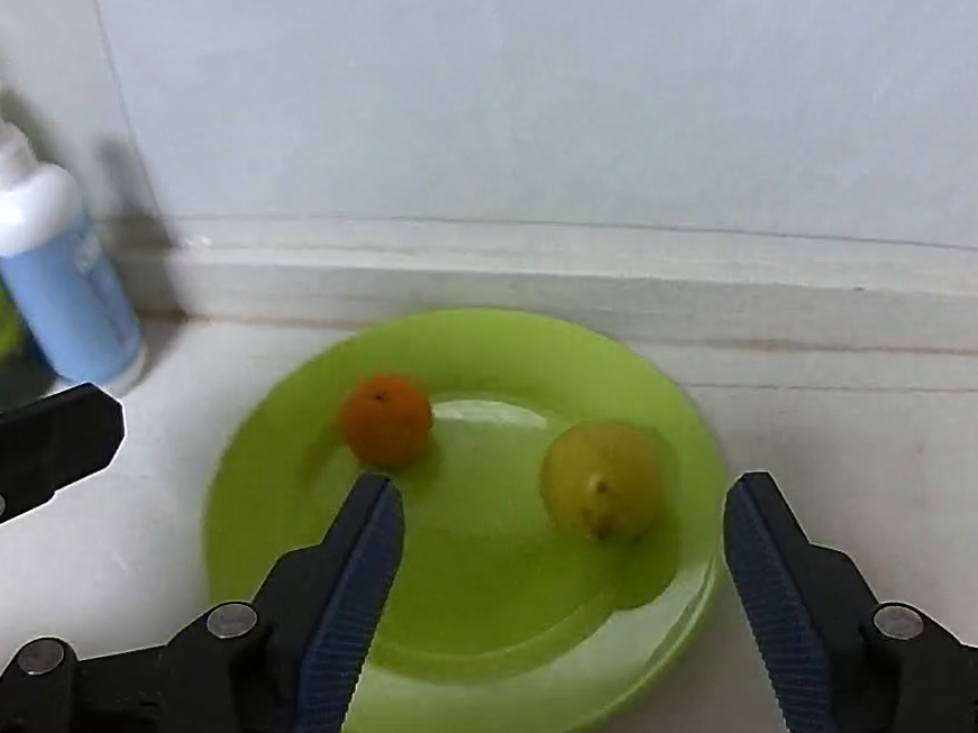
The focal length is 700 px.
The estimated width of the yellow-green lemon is 0.049m.
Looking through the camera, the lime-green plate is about 0.214m away.
